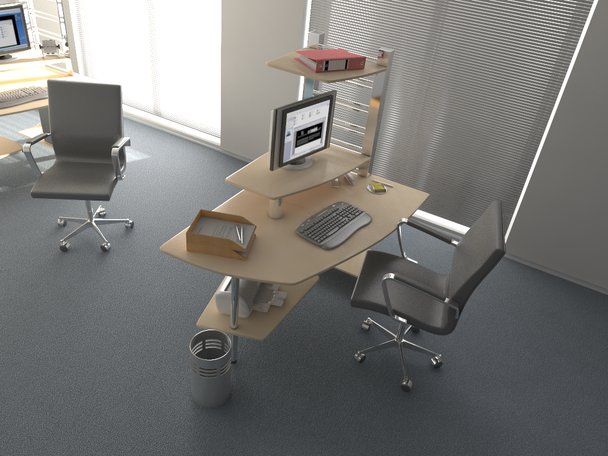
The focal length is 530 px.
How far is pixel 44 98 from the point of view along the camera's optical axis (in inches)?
161

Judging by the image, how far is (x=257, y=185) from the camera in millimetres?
2977

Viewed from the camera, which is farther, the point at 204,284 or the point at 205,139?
the point at 205,139

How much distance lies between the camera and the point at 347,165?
328cm

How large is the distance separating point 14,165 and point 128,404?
9.53 feet

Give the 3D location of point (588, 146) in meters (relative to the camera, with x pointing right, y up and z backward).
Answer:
(1.91, 0.54, -3.54)

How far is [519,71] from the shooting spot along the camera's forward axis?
3607mm

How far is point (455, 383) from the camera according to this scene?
307 centimetres

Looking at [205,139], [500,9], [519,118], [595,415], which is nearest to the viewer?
[595,415]

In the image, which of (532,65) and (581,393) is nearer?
(581,393)

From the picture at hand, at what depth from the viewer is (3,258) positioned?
3603mm

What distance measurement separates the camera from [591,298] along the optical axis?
3853mm

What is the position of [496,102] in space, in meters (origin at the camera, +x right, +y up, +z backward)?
(1.38, 0.90, -3.78)

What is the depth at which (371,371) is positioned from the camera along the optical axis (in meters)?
3.08

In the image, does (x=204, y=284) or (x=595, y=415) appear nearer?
(x=595, y=415)

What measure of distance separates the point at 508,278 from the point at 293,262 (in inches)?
80.7

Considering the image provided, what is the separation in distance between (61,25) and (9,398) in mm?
3050

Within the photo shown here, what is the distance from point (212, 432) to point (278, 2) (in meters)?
3.23

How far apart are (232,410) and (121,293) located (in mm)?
1171

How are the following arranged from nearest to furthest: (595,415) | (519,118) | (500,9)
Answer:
(595,415)
(500,9)
(519,118)

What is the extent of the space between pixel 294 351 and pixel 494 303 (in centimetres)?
151

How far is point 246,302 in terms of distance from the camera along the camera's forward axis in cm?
291

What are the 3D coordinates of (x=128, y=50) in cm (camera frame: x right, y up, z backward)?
(-178, 181, -535)
